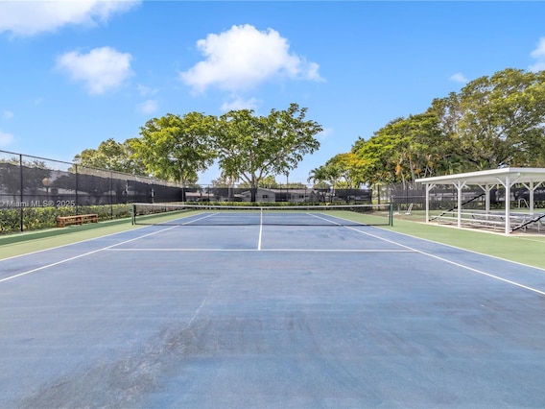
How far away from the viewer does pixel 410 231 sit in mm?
14819

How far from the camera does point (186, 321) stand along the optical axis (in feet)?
13.4

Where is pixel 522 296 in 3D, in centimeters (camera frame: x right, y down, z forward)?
(393, 144, 530)

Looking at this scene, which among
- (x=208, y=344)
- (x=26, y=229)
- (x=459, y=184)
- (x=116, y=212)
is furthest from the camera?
(x=116, y=212)

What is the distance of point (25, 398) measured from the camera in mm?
2479

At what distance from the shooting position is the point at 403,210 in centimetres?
3157

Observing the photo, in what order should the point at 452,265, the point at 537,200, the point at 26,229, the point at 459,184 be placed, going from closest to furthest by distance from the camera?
1. the point at 452,265
2. the point at 26,229
3. the point at 459,184
4. the point at 537,200

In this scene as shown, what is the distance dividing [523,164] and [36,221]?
47.0 m

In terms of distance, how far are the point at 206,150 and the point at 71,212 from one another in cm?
2235

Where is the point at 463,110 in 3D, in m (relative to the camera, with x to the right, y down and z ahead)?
(21.27, -10.43, 37.18)

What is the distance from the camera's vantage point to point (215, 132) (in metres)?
36.1

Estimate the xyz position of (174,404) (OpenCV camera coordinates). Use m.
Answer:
(-0.76, 1.53, 2.46)

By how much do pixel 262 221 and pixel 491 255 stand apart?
1267cm

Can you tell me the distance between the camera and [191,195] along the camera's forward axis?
120 ft

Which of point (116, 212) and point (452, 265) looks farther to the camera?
point (116, 212)

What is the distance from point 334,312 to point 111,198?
20081 millimetres

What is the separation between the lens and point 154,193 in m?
28.1

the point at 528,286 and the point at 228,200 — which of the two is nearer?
the point at 528,286

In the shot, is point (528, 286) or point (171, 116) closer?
point (528, 286)

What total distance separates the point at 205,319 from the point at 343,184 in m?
66.6

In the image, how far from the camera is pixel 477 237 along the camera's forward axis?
509 inches

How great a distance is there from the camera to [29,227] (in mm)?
13662

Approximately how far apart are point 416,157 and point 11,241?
41.2m
